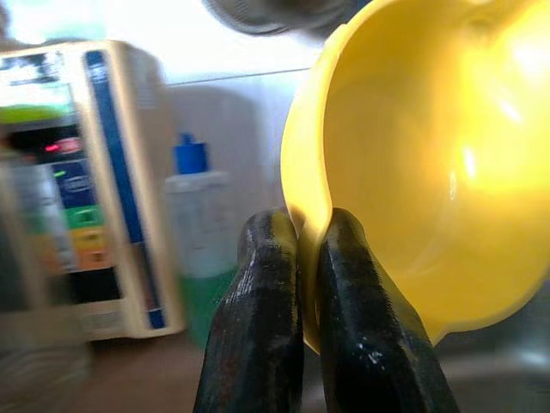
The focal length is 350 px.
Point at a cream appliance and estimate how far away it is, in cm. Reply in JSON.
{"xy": [84, 111], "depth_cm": 28.1}
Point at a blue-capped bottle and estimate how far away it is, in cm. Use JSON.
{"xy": [199, 202], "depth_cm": 29.5}
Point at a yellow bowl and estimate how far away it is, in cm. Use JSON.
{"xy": [417, 129], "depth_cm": 16.3}
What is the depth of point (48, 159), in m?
0.287
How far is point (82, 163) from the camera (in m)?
0.289
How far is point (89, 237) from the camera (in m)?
0.301
